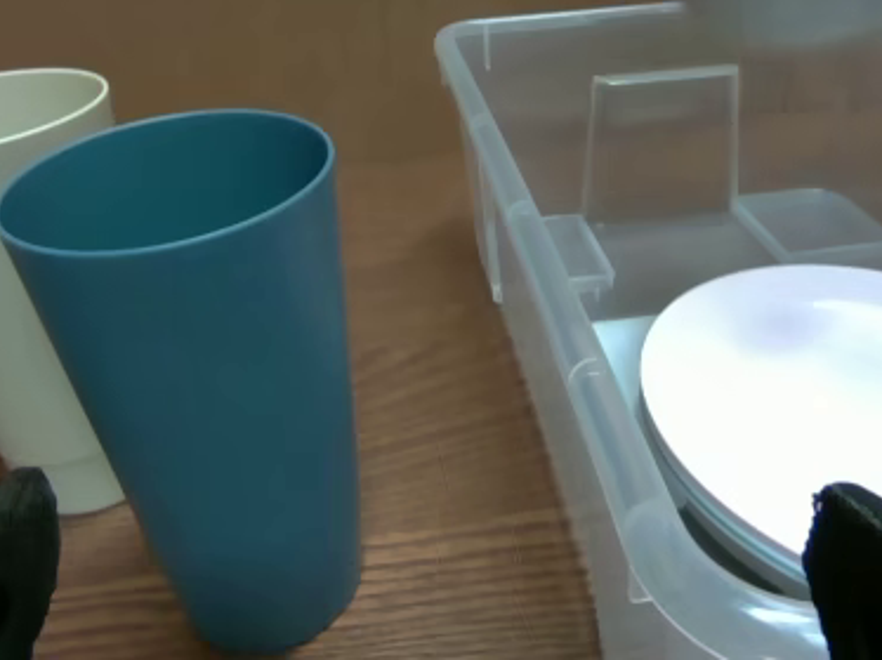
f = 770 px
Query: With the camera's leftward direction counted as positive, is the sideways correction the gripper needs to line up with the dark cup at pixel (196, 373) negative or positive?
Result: Positive.
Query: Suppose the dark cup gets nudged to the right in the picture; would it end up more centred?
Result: Yes.
